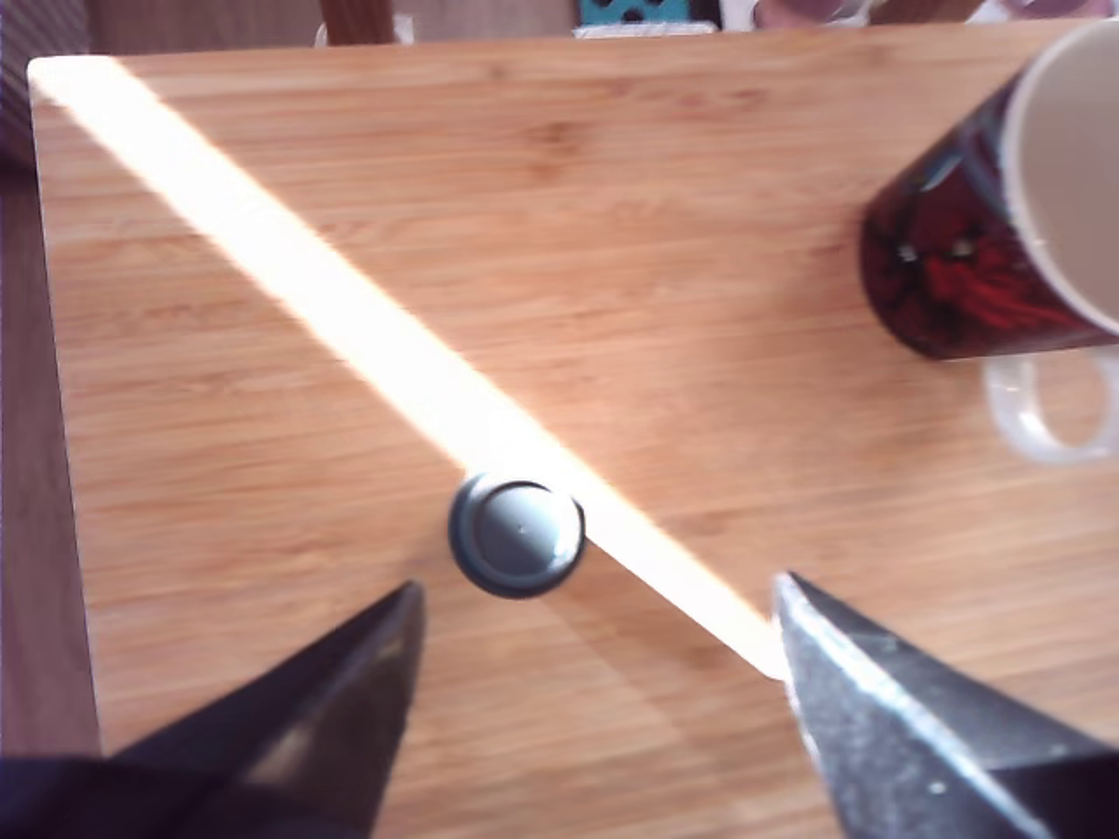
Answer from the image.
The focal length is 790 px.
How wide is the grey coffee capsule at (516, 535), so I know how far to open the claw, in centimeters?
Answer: 4
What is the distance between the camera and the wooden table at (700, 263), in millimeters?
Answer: 258
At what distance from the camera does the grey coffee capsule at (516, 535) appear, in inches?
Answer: 8
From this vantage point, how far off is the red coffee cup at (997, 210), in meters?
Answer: 0.20
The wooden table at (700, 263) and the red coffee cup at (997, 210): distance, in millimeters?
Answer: 88
